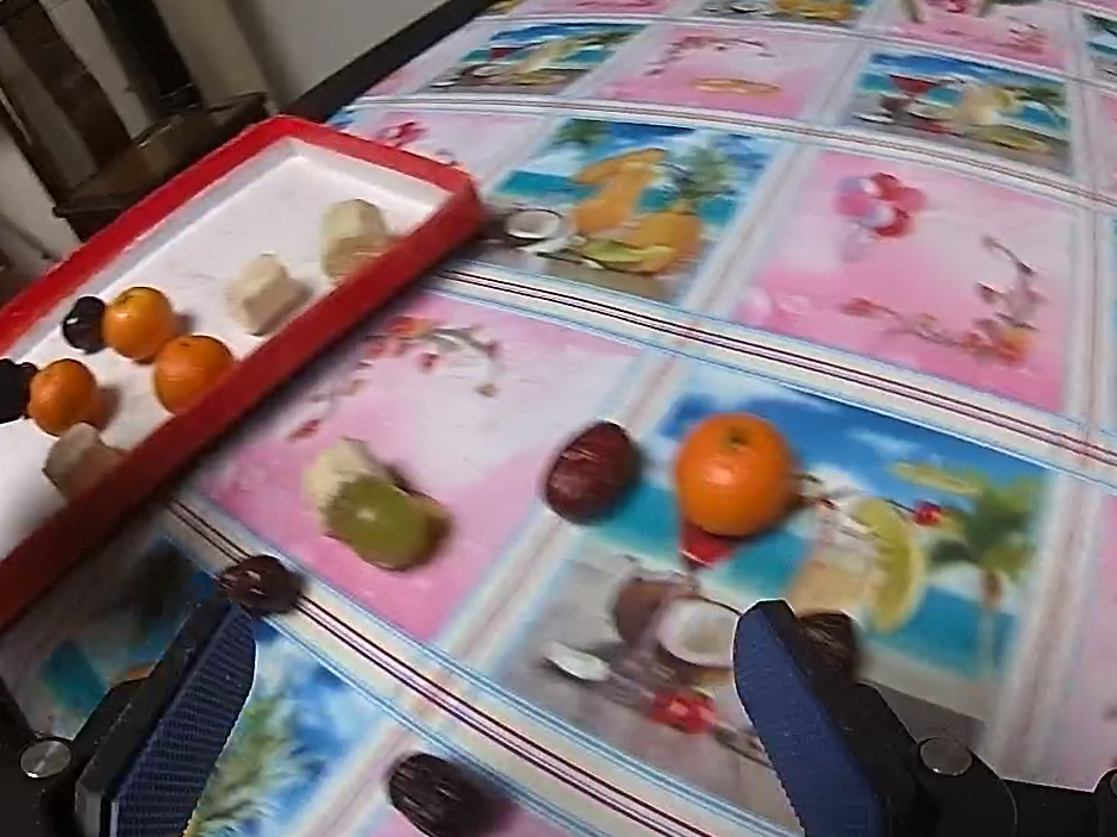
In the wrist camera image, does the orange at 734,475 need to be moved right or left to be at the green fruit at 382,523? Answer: left
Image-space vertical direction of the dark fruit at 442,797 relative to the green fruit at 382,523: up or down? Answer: down
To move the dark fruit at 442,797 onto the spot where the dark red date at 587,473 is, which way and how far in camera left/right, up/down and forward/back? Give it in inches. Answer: 1.5 to the right, then 2.9 up, then 2.0 forward
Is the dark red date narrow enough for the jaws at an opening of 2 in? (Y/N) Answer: Y
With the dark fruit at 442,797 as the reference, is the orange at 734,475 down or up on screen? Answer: up
